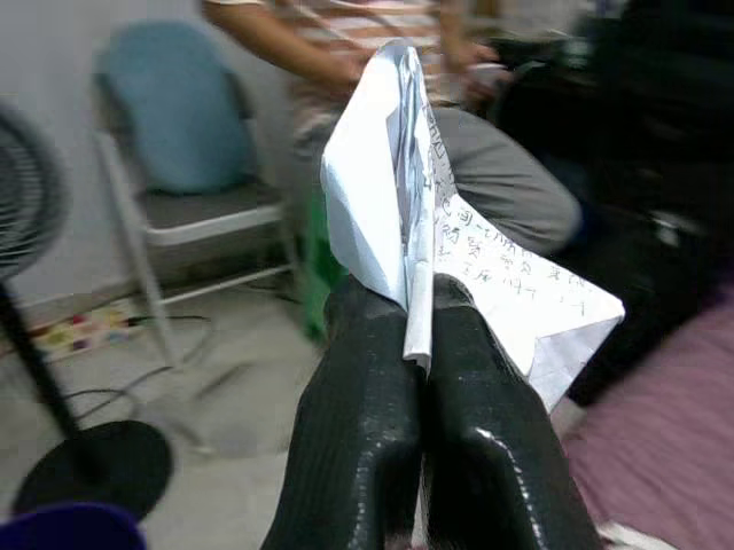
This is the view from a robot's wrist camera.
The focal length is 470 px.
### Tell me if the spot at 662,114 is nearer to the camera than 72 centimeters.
no

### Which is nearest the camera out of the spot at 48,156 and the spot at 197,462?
spot at 48,156

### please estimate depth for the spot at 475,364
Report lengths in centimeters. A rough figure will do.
6

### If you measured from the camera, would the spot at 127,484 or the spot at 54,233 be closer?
spot at 54,233

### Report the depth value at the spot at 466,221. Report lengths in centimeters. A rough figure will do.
14

